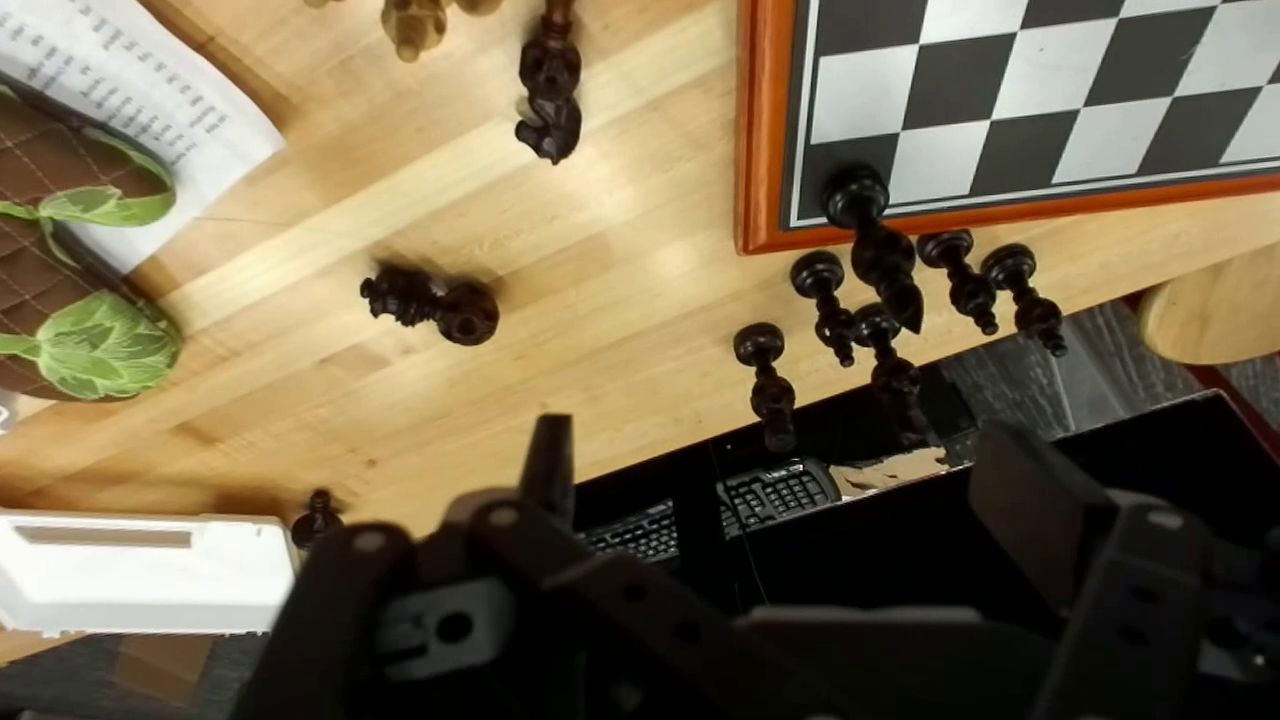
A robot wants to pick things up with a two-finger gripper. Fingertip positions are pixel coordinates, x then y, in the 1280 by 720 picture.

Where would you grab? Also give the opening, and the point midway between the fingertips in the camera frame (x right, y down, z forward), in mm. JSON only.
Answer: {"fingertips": [[435, 337], [446, 251]], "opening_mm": 62, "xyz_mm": [-104, -33, 380]}

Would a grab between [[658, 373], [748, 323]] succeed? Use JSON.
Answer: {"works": false, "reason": "misses"}

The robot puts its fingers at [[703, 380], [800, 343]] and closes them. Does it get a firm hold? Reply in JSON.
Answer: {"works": false, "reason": "misses"}

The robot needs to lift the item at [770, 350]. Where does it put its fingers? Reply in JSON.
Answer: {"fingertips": [[742, 406], [799, 381]]}

